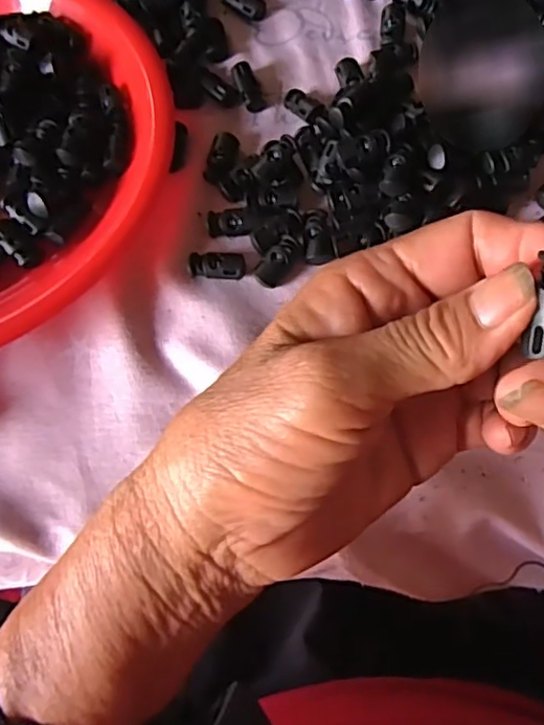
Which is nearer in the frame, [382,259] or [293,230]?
[382,259]

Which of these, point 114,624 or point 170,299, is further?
point 170,299

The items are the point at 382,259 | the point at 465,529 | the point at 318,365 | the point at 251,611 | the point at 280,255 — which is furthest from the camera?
the point at 251,611

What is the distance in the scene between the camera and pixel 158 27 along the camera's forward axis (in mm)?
347

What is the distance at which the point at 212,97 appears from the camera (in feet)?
1.12

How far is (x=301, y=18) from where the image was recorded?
13.99 inches

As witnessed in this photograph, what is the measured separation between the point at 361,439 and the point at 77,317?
19.6 cm

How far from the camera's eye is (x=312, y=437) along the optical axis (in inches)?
6.19

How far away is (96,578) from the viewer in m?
0.18

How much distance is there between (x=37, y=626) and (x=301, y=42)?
31.6 cm

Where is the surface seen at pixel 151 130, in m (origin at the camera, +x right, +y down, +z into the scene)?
(-0.063, -0.123, 0.325)

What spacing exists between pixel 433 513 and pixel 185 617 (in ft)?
0.40

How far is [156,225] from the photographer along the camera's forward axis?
31.9 cm

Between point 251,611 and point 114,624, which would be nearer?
point 114,624

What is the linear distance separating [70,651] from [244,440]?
3.16 inches

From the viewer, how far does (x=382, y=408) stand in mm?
161

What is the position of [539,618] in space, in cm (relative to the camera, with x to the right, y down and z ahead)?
(12.8, 12.1, 30.4)

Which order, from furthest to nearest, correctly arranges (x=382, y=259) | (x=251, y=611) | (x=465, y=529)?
(x=251, y=611), (x=465, y=529), (x=382, y=259)

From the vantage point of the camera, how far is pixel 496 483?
0.27 meters

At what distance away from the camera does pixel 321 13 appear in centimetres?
35.5

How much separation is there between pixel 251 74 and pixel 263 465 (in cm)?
26.3

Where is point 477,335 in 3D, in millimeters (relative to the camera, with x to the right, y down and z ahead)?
(53, -7, 157)

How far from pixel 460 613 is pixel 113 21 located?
0.37 m
